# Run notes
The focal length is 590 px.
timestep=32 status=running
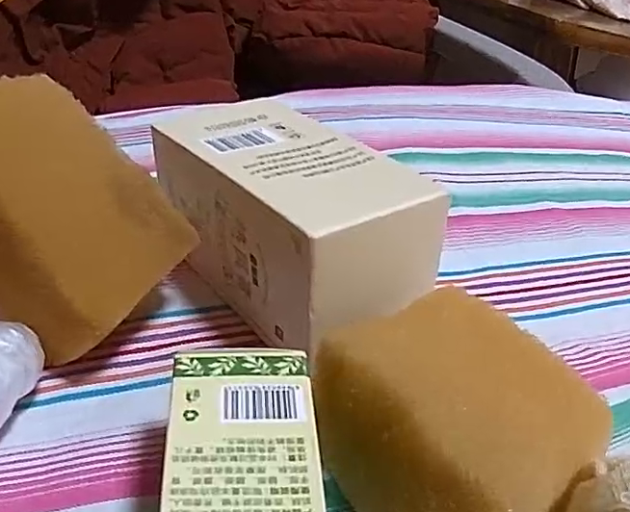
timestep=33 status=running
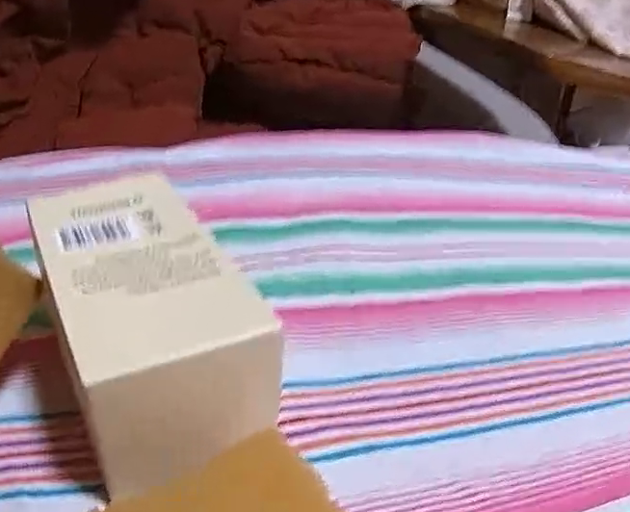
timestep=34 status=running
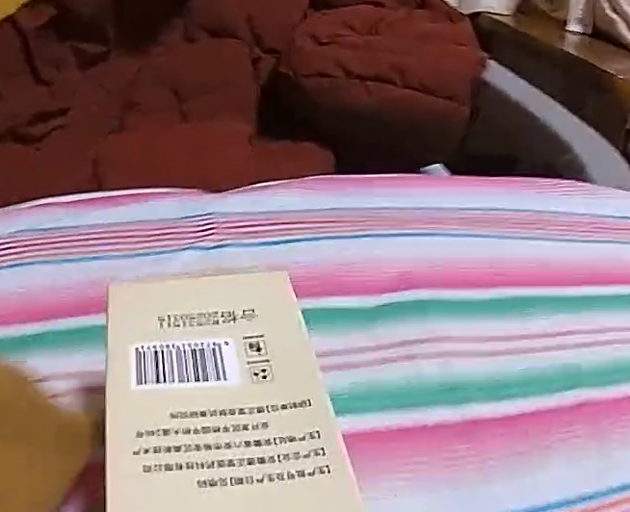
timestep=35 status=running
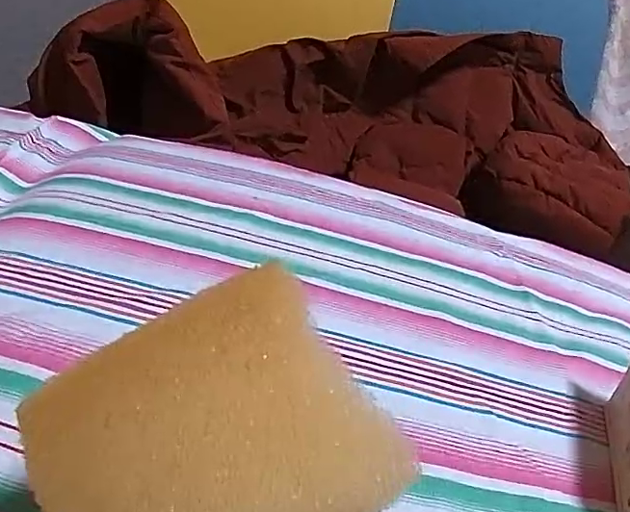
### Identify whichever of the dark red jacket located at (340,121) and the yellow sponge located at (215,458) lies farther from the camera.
dark red jacket

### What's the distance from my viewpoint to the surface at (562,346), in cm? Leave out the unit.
32.4

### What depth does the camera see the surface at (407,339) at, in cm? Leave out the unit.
27.9

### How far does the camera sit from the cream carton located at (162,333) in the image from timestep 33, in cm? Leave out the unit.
13.6

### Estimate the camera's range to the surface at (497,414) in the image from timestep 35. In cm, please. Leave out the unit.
24.6

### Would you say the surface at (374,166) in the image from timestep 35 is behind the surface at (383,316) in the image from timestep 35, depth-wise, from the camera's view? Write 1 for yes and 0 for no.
1

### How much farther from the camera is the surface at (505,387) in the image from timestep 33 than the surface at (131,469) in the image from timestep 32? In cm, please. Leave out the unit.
6.9

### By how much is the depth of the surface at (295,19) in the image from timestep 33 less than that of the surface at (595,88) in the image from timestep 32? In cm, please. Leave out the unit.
23.1

